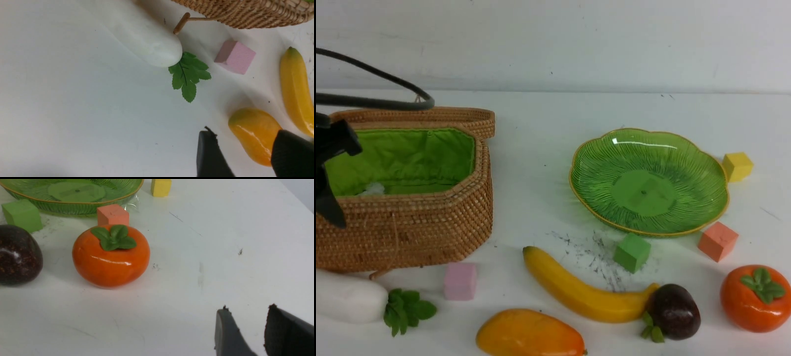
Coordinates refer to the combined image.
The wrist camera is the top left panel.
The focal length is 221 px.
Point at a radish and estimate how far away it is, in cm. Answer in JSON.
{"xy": [147, 42], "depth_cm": 26.0}
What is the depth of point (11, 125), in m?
0.284
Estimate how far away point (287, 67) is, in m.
0.346
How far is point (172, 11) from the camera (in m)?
0.311
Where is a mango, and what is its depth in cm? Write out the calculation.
Pixel: (252, 132)
Opposite edges: (242, 146), (276, 121)
Span in the image = sqrt((276 - 242)^2 + (146 - 121)^2) = 42 px
Actual span: about 6.1 cm
Depth = focal length * actual span / span in the image = 221 * 6.1 / 42 = 32.1 cm
